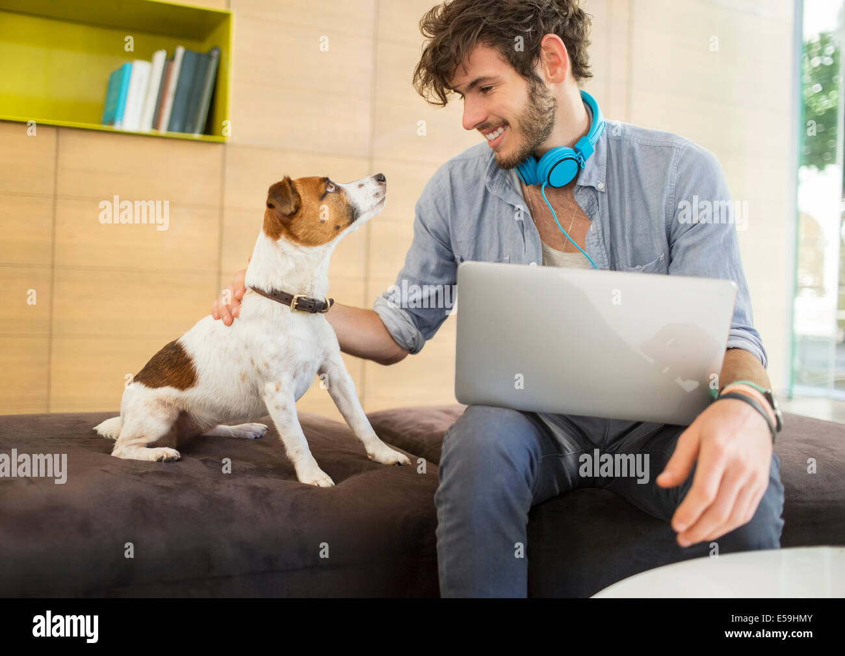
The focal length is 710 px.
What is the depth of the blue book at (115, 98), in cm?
296.5
